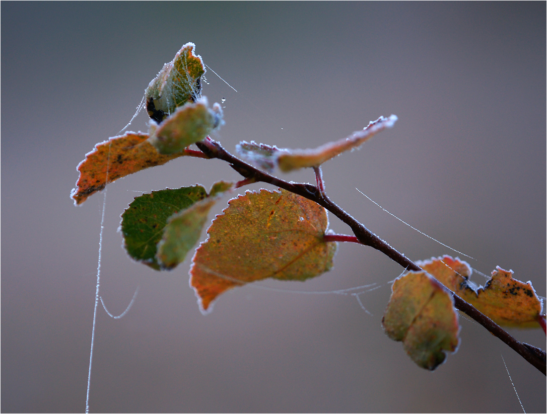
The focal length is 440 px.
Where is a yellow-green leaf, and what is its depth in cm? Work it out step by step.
Position in the image: (262, 244)
Opposite edges: (189, 272), (326, 219)
Size in pixels = sqrt((326 - 189)^2 + (272 - 219)^2) = 147 px
Real size: about 3.4 cm
Distance = focal length * real size / size in pixels = 440 * 3.4 / 147 = 10.2 cm
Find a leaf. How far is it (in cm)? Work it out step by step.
Position in the image: (309, 155)
Opposite edges: (245, 160), (396, 119)
Size in pixels = sqrt((396 - 245)^2 + (160 - 119)^2) = 156 px
Real size: about 2.7 cm
Distance = focal length * real size / size in pixels = 440 * 2.7 / 156 = 7.6 cm
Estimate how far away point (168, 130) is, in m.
0.075
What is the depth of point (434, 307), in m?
0.074
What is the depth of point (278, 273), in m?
0.104
